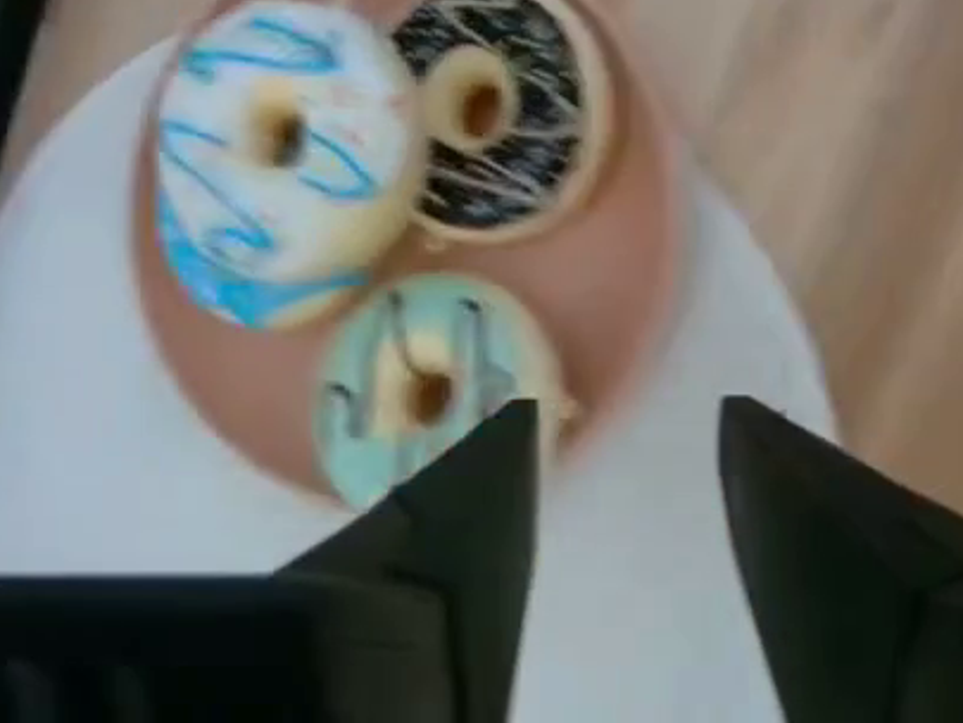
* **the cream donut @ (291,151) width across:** 7.9 centimeters
